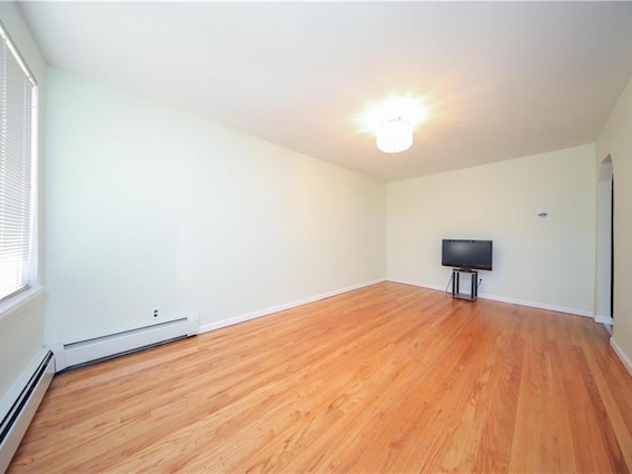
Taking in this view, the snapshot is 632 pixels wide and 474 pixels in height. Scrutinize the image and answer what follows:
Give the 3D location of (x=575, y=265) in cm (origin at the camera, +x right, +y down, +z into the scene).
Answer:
(400, 44, 344)

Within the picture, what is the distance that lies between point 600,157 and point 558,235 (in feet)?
4.00

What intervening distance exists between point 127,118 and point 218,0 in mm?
1627

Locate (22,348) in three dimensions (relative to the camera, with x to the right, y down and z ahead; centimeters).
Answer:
(-194, 74, 162)

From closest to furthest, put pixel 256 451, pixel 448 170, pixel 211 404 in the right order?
pixel 256 451 → pixel 211 404 → pixel 448 170

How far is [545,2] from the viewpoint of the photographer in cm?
134

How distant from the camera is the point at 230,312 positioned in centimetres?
310

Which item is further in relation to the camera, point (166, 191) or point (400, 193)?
point (400, 193)

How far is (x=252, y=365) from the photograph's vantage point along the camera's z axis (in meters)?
2.16

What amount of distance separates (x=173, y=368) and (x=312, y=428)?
141cm

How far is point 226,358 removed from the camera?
7.48ft

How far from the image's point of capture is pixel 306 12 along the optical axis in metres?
1.47

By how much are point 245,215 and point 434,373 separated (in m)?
2.77

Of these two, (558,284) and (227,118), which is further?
(558,284)

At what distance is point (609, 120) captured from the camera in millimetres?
2558

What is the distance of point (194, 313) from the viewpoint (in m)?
2.79

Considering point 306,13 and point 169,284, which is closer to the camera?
point 306,13

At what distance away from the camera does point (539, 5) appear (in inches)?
53.2

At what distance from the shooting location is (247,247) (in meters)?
3.27

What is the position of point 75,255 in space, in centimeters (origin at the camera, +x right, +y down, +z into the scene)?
(-212, 16, 214)

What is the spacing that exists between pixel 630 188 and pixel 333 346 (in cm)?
305

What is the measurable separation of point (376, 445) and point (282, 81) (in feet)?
9.17

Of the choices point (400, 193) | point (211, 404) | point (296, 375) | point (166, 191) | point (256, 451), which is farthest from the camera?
point (400, 193)
